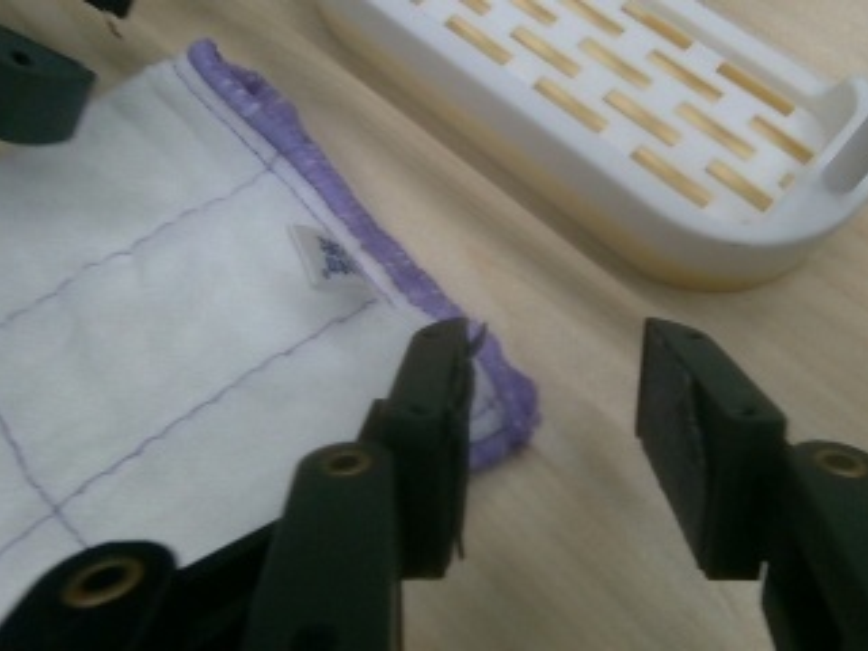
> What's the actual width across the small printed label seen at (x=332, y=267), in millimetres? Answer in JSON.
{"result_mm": 11}
